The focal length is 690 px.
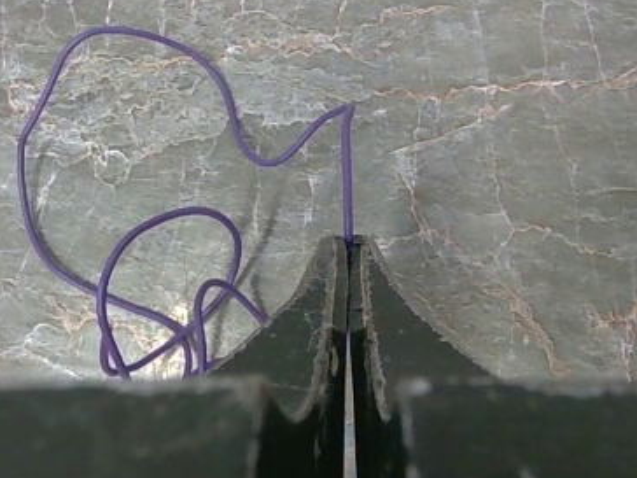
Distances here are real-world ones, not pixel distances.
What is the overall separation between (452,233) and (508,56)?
0.178ft

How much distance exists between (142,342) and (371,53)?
105 mm

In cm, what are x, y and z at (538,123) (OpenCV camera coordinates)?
(6.3, -3.3, 19.0)

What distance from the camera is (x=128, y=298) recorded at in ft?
0.65

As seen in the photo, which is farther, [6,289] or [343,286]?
[6,289]

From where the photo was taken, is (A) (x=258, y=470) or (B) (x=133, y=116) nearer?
(A) (x=258, y=470)

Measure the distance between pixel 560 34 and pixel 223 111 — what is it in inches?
3.99

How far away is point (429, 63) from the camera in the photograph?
0.19 m

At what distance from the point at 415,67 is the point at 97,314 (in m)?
0.11

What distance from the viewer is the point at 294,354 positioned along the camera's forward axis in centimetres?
8.8

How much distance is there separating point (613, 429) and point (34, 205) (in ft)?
0.64

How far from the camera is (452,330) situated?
0.617ft

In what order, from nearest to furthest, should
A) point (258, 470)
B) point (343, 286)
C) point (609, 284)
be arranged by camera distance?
point (258, 470) < point (343, 286) < point (609, 284)

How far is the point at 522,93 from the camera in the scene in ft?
0.63

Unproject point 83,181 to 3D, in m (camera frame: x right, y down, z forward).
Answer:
(-0.068, -0.017, 0.201)

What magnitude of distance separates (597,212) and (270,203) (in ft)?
0.30

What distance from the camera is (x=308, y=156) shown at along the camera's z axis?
0.20 meters

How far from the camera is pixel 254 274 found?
19.4 centimetres

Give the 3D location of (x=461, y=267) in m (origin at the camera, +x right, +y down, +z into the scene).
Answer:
(0.040, 0.008, 0.189)

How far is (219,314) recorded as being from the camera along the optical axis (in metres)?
0.19

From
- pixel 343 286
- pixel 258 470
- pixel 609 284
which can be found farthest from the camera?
pixel 609 284

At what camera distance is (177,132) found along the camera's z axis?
0.20 metres

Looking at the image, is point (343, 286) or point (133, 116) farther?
point (133, 116)
